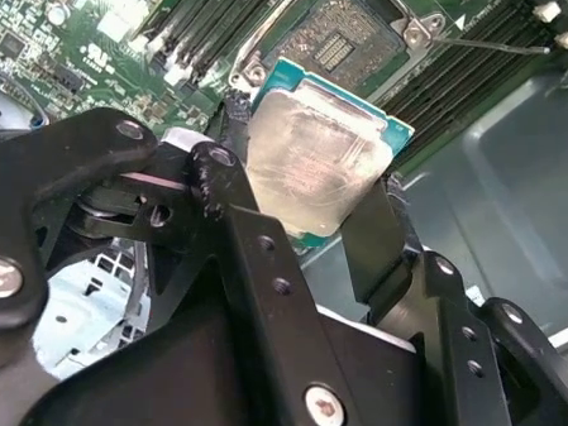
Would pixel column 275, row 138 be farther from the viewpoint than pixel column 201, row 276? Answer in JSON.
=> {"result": true}
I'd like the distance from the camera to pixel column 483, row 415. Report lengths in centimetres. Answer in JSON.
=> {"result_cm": 7.7}
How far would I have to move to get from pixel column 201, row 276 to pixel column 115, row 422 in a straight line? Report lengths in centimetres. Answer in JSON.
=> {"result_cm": 3.9}
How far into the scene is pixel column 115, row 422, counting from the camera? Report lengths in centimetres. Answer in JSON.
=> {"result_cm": 5.6}
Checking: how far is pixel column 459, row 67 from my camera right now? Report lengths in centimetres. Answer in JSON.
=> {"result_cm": 26.9}
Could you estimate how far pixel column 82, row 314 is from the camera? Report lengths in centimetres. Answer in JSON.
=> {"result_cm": 26.9}
